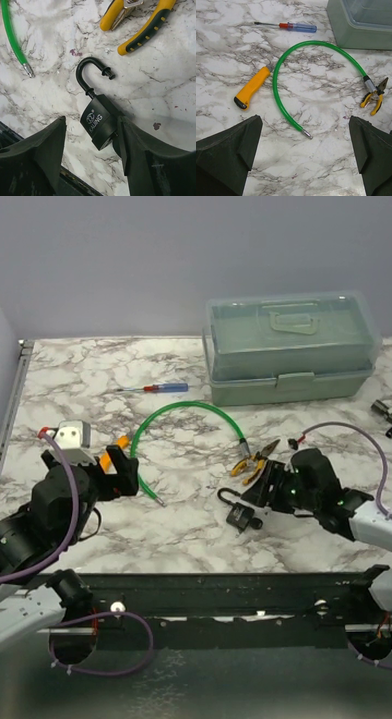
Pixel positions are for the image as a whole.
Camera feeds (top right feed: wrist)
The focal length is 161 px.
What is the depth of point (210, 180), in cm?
7.7
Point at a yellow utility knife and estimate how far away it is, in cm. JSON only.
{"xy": [252, 87], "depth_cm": 38.5}
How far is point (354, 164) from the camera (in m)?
0.405
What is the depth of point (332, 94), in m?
0.462
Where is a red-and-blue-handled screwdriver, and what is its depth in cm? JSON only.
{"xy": [299, 27], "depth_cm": 50.7}
